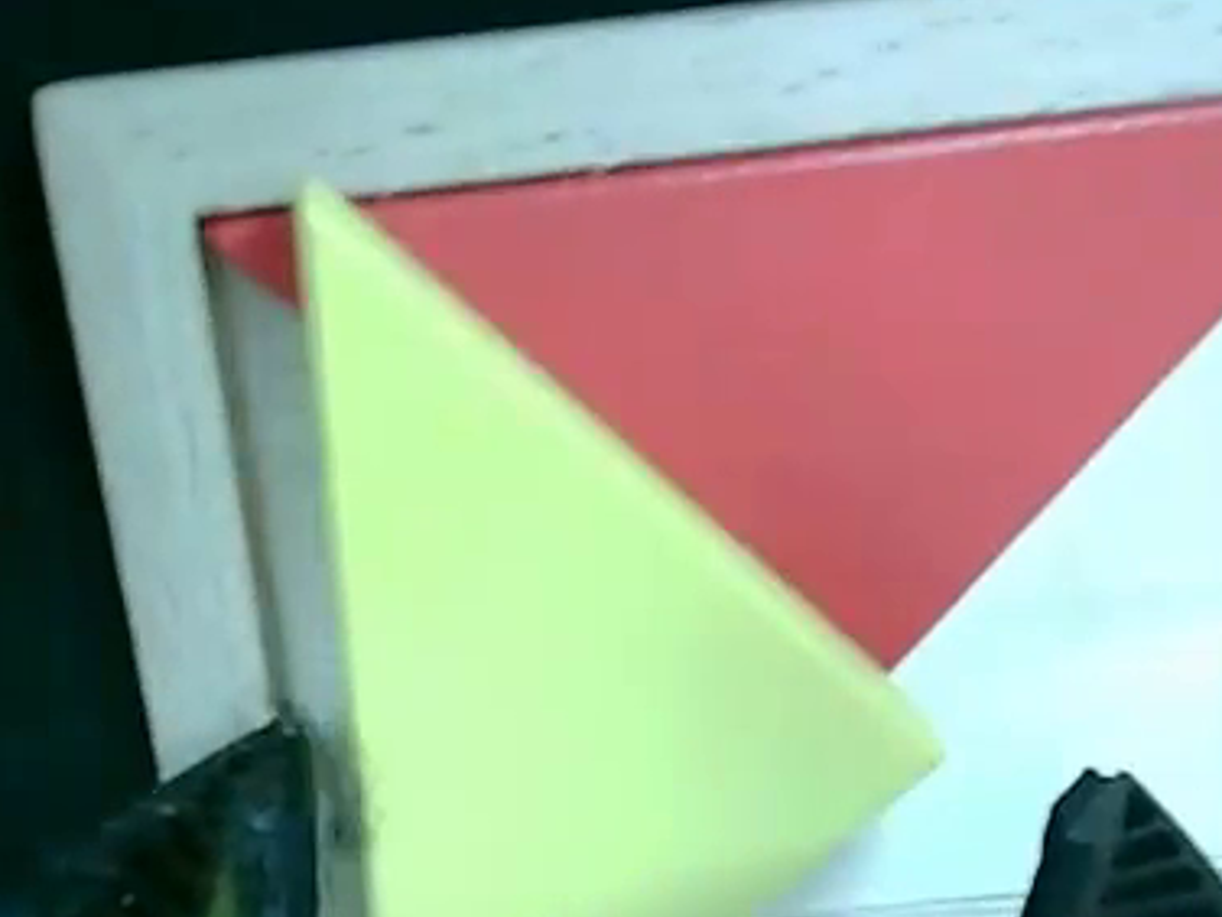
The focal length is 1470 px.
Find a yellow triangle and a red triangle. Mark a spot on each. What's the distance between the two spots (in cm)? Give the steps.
Yellow triangle: pixel (563, 749), depth ≈ 13.1 cm
Red triangle: pixel (892, 291), depth ≈ 12.9 cm
Offset in the image plane ≈ 4.9 cm
Depth offset = 13.1 - 12.9 = 0.2 cm
Straight-line distance = √(offset in the image plane² + depth offset²) = √(4.9² + 0.2²) = 4.9 cm
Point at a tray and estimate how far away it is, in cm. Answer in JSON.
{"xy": [125, 453], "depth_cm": 12.6}
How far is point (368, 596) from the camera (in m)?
0.125
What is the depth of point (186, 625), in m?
0.135
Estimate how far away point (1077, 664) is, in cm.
14.7
